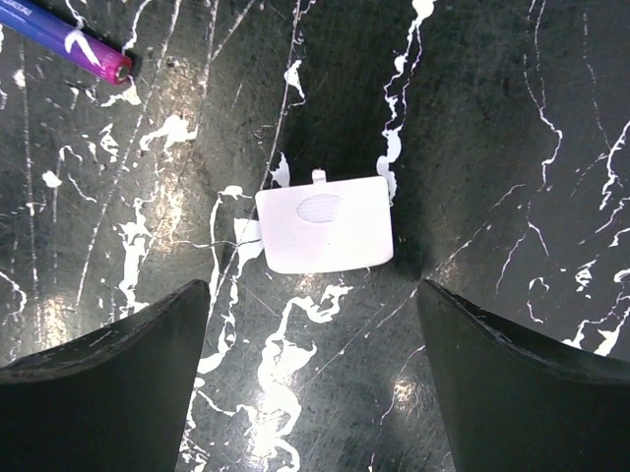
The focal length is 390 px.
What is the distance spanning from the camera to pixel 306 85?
0.424 feet

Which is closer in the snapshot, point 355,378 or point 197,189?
point 197,189

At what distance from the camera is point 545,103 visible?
127 mm

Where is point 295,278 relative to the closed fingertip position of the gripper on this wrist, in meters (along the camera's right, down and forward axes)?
(-0.008, -0.003, 0.012)

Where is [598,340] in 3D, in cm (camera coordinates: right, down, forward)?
(12.1, 4.3, 16.5)

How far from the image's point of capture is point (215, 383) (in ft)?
0.617

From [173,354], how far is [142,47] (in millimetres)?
100

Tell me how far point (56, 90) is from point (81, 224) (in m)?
0.051

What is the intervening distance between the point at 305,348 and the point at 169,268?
0.069 m

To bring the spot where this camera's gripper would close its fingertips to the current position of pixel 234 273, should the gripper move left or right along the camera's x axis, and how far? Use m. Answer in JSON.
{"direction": "left", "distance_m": 0.033}

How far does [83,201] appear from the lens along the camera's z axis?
0.152 m

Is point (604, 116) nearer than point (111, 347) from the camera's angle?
No

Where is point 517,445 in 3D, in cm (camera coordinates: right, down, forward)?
(4.0, 4.2, 7.7)

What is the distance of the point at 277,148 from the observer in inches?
5.46

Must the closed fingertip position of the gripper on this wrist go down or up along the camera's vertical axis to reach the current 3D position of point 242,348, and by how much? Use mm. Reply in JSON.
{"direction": "down", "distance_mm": 31}

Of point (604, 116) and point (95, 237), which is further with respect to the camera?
point (95, 237)

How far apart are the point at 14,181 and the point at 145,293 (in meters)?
0.066

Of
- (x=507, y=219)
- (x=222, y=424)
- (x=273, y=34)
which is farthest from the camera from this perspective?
(x=222, y=424)

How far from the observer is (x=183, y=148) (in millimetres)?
141

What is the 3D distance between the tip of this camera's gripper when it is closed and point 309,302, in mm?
17

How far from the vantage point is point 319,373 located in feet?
0.594

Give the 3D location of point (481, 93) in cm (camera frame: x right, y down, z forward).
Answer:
(5.4, -4.9, 12.7)

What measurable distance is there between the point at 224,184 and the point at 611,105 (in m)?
0.136

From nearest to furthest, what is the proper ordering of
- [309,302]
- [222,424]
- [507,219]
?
[507,219] → [309,302] → [222,424]

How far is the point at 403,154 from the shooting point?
13.7cm

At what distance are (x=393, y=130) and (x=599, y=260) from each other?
0.097 m

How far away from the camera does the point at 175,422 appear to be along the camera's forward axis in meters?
0.114
